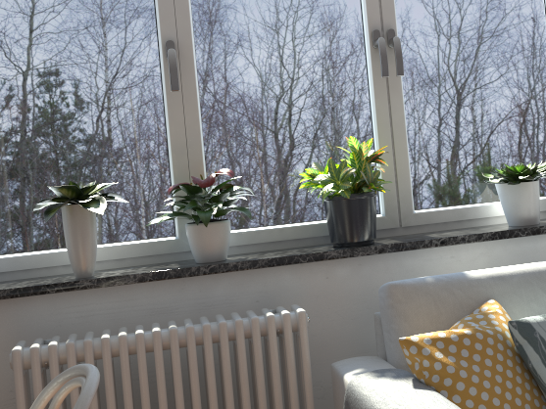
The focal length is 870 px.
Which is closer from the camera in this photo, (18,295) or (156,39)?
(18,295)

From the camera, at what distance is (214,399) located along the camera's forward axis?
8.87 ft

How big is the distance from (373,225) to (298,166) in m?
0.38

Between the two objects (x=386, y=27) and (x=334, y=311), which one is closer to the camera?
(x=334, y=311)

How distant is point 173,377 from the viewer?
8.96 ft

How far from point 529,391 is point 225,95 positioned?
1486 mm

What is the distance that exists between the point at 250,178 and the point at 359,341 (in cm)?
71

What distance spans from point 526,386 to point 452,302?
1.21 ft

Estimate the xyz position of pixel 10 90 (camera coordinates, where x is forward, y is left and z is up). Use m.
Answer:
(3.05, 0.89, 0.39)

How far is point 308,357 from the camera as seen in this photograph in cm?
275

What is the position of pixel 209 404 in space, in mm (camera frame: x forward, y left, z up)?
(2712, 189, -606)

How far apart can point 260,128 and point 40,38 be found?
0.82 meters

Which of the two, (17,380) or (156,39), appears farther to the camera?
(156,39)

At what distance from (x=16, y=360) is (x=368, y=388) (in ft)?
3.35

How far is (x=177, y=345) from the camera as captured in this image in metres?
2.68

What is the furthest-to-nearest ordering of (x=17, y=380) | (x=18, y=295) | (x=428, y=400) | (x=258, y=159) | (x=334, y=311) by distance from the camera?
(x=258, y=159)
(x=334, y=311)
(x=18, y=295)
(x=17, y=380)
(x=428, y=400)

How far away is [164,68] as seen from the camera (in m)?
3.09

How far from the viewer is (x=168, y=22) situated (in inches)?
121

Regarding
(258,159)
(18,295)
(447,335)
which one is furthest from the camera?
(258,159)

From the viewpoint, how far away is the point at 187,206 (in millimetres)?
2860

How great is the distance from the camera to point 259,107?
3.18 m

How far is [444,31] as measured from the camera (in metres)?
3.28

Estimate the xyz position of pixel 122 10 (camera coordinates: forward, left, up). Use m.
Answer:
(3.10, 0.53, 0.69)
